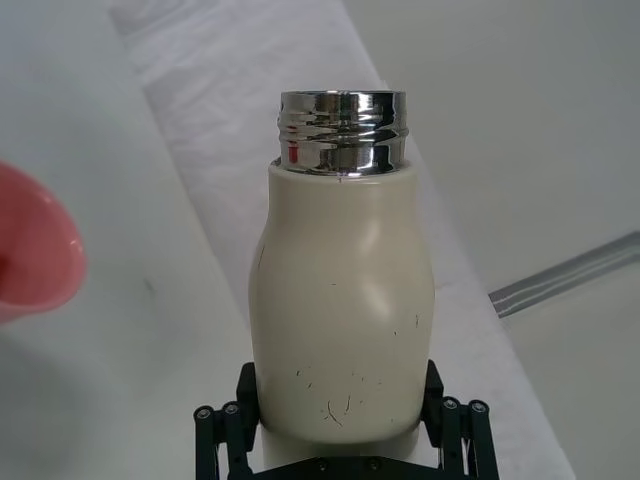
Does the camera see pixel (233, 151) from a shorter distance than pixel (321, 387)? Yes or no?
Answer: no
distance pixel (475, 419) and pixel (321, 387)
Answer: 2.4 inches
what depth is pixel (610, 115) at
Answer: 28.3 inches
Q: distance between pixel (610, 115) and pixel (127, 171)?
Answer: 32.0 inches
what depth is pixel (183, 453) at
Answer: 11.9 inches
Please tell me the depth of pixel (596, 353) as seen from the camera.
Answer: 27.8 inches
